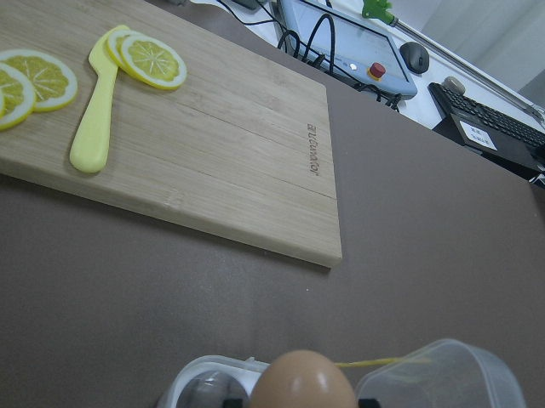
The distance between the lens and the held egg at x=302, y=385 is 145 mm.
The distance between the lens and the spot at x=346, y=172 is 419 mm.
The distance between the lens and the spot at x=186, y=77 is 357 mm.
